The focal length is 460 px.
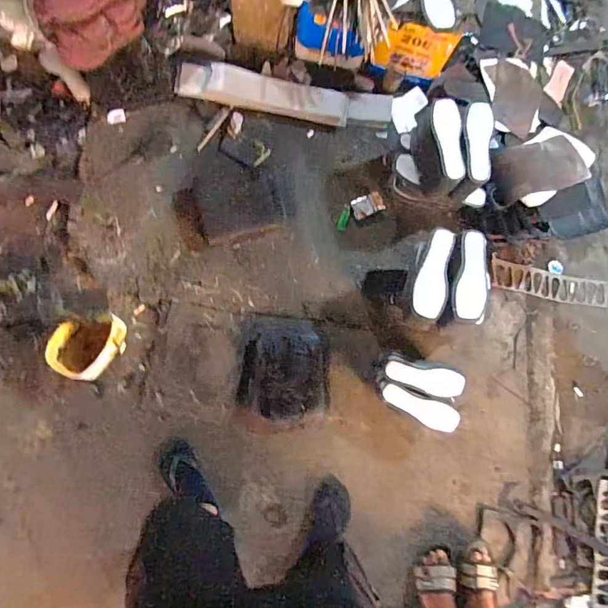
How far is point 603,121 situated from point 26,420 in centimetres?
207.0

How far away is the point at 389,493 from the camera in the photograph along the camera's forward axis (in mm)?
1350

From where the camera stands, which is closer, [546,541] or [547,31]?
[546,541]

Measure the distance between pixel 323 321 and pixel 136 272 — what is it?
58.5cm

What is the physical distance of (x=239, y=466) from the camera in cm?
131.3

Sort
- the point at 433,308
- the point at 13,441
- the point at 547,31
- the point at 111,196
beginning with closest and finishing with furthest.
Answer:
1. the point at 433,308
2. the point at 13,441
3. the point at 111,196
4. the point at 547,31

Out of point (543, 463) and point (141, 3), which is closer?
point (141, 3)

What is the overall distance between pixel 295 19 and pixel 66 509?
61.85 inches

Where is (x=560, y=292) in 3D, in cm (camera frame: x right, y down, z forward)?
(85.2, -3.6, 151.1)

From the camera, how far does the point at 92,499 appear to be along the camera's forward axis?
50.20 inches

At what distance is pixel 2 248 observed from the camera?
4.406 ft

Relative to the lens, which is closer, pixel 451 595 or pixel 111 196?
pixel 451 595

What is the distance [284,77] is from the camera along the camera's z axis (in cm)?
147.3

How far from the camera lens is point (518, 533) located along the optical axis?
134.8cm

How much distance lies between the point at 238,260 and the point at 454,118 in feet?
2.387

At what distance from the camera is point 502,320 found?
4.712 feet

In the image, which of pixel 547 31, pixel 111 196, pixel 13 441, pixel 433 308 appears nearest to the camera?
pixel 433 308

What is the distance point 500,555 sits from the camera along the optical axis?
52.35 inches

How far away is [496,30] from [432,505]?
61.67 inches

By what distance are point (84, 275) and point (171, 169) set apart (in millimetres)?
421

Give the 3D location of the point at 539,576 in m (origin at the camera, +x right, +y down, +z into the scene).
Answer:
(0.696, 0.807, 1.335)

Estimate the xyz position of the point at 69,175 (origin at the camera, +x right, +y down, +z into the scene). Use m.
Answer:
(-0.727, -0.398, 1.420)

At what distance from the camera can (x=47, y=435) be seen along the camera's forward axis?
1.275m
